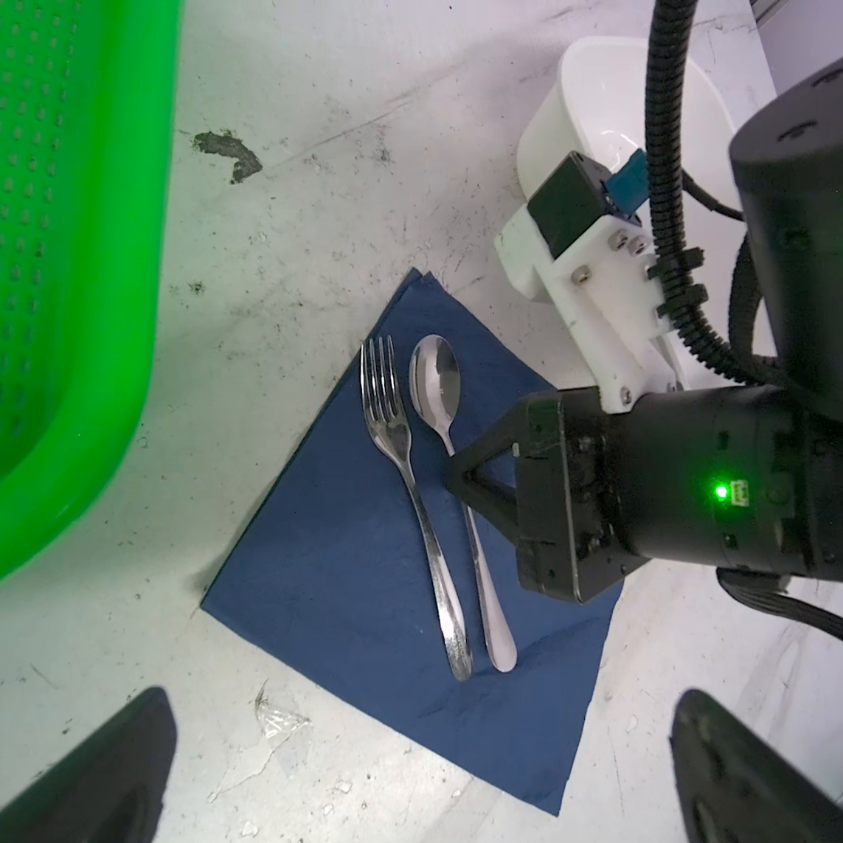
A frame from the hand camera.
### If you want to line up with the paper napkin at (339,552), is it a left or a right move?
left

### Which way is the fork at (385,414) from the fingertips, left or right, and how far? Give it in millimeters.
left 20 millimeters

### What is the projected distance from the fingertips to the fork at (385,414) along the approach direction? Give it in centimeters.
17.5 centimeters

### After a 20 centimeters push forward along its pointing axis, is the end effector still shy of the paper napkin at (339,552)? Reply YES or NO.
NO

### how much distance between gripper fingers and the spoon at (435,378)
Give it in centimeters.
18.8 centimeters

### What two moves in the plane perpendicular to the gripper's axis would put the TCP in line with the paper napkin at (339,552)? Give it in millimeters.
left 40 millimeters, then down 64 millimeters

